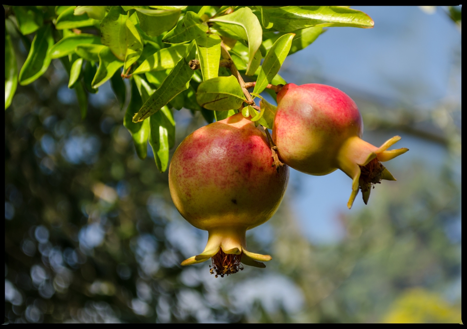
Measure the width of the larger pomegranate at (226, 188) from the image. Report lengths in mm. 76
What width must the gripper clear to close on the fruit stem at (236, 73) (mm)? 5
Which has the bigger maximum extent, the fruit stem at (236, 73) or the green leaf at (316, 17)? green leaf
